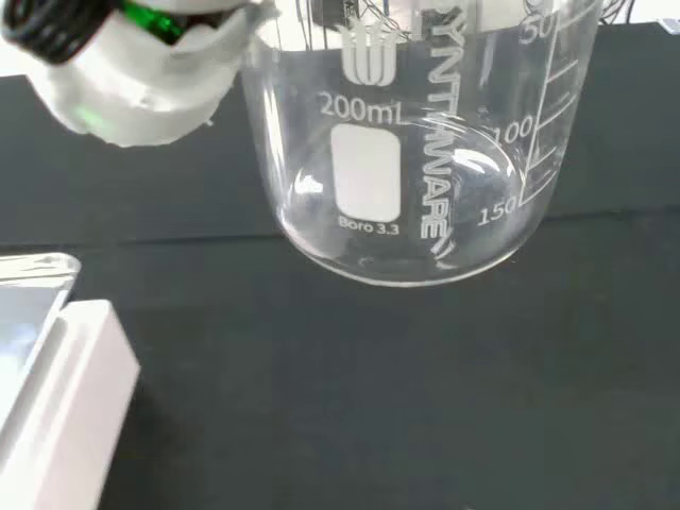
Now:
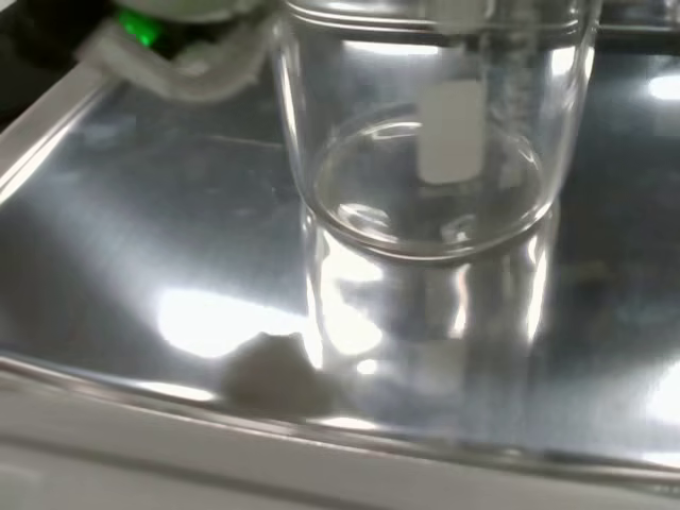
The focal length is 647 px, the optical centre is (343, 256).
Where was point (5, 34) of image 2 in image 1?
out of view
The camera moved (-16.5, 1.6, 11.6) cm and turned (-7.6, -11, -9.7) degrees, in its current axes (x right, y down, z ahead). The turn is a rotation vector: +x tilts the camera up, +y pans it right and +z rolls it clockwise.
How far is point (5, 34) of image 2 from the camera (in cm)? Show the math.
In image 1: out of view, so can't triangulate
Estimated depth ≈ 38.1 cm
